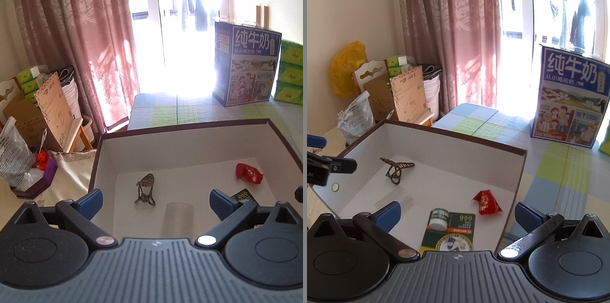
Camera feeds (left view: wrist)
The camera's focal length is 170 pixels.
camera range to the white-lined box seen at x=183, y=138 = 0.317 m
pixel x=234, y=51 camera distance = 0.393 m
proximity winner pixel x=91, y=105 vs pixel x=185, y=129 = Pixel x=185, y=129
